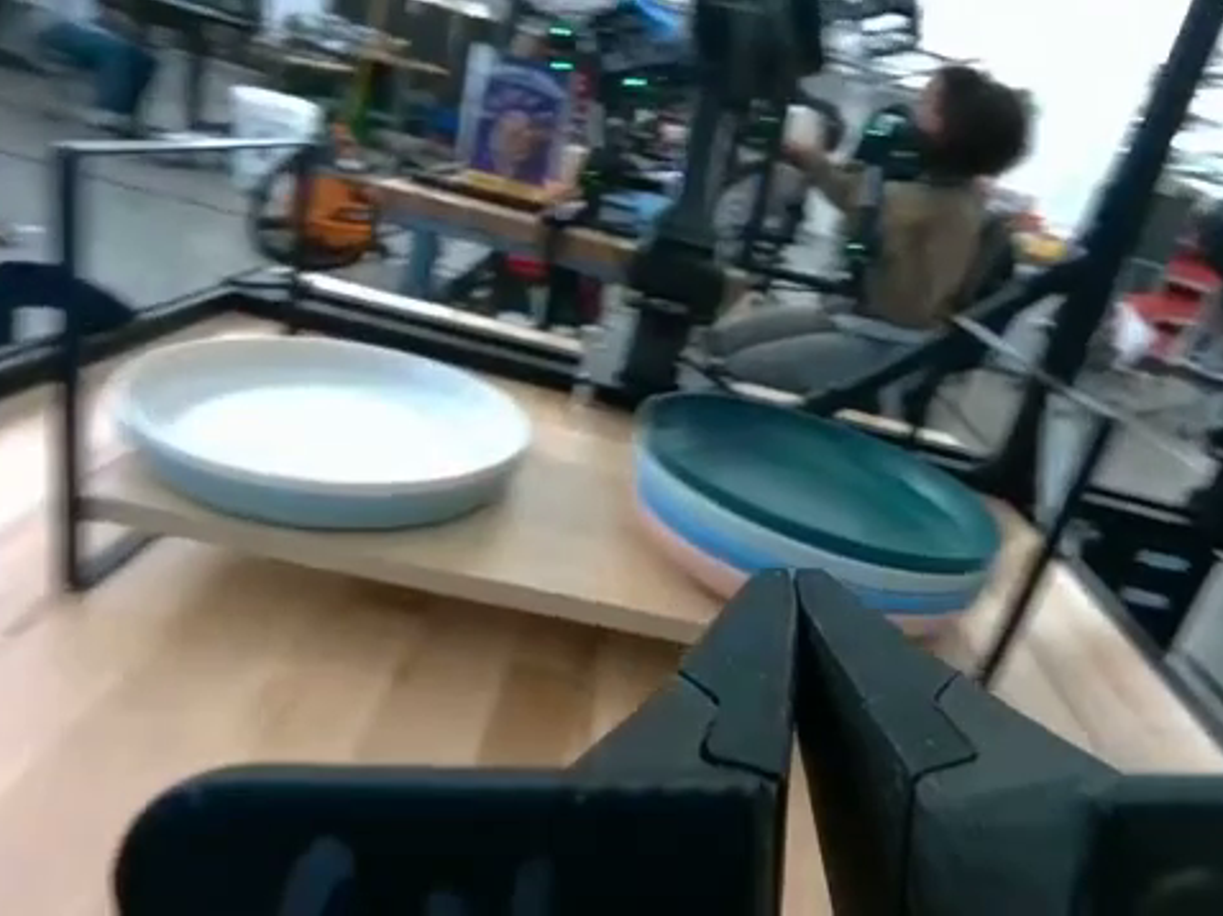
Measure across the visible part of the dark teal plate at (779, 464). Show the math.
Real size ≈ 18.5 cm
Edge pixels: (640, 415), (994, 548)
Size in pixels = √((994 - 640)² + (548 - 415)²) = 378 px
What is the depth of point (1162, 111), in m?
0.670
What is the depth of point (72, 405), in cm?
32.0
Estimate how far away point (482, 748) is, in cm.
32.3
